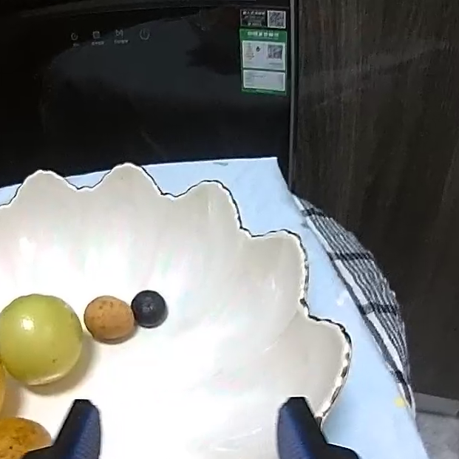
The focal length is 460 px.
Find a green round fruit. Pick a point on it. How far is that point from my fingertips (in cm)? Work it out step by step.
Where the fingertips would meet: pixel (192, 415), depth ~ 12.9 cm
Green round fruit: pixel (38, 337), depth ~ 21.5 cm
Forward = object depth - fingertip depth = 21.5 - 12.9 = 8.6 cm
Right of the fingertips ~ -7.5 cm
Down from the fingertips ~ -1.3 cm
Total distance = sqrt(forward**2 + right**2 + down**2) = sqrt(8.6**2 + (-7.5)**2 + (-1.3)**2) = 11.5 cm
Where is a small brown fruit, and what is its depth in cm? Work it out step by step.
Pixel: (109, 318)
Opposite edges: (102, 295), (115, 342)
Apparent span = sqrt((115 - 102)**2 + (342 - 295)**2) = 49 px
Real span ~ 2.7 cm
Distance = focal length * real span / apparent span = 460 * 2.7 / 49 = 25.3 cm
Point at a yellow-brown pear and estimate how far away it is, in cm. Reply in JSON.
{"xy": [4, 454], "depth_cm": 16.2}
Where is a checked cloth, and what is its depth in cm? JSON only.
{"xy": [366, 284], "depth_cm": 28.0}
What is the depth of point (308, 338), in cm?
18.5
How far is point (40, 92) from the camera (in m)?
0.486
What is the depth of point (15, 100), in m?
0.504
